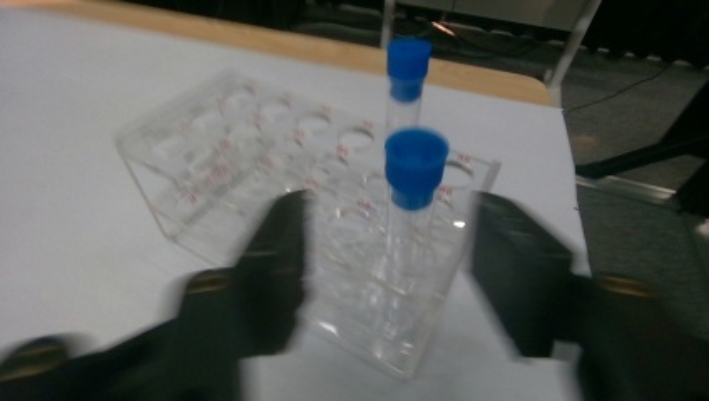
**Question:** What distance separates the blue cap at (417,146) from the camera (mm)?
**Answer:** approx. 94 mm

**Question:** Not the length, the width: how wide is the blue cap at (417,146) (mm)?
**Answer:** approx. 15 mm

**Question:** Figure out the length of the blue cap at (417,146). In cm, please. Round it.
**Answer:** approx. 2 cm

